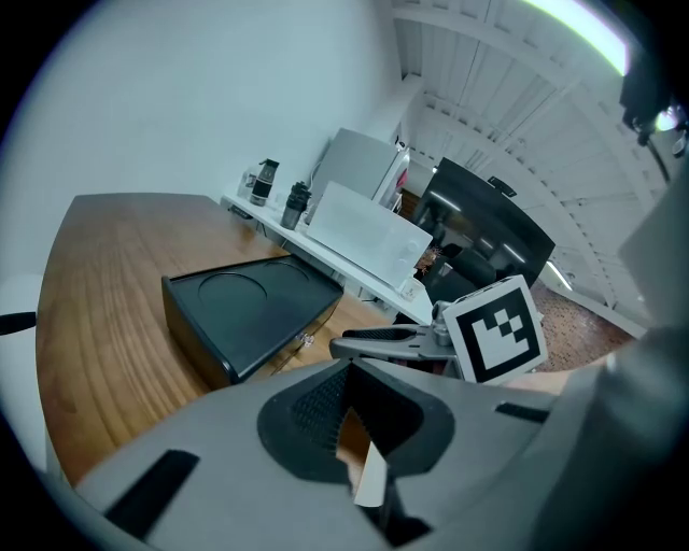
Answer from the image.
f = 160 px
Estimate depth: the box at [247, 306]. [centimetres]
The depth is 16.6 cm.
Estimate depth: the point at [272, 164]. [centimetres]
The depth is 68.2 cm.
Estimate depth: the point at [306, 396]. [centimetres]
The depth is 6.0 cm.
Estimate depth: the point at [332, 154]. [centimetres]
The depth is 101.6 cm.
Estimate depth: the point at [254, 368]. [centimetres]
The depth is 11.6 cm.
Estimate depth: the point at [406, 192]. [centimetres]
The depth is 403.5 cm.
